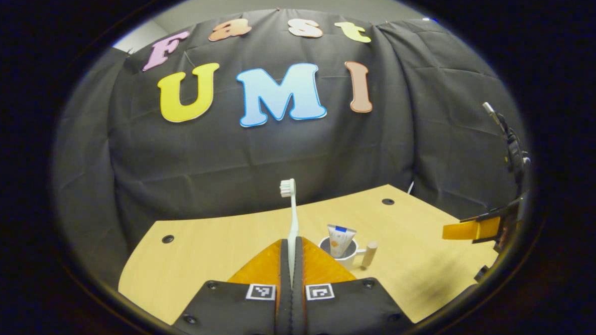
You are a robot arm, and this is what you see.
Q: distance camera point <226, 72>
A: about 0.613 m
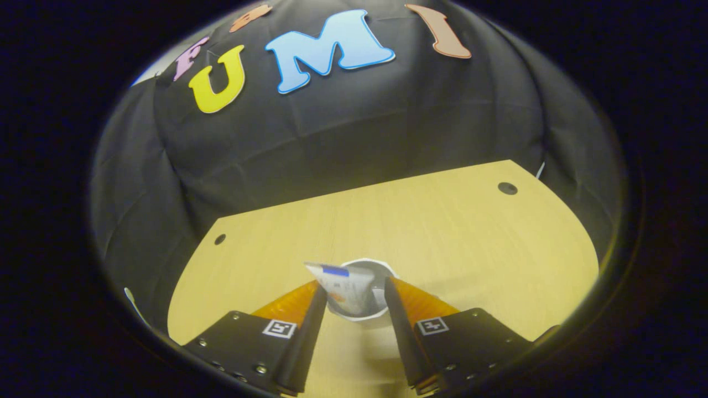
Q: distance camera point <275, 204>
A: about 0.617 m
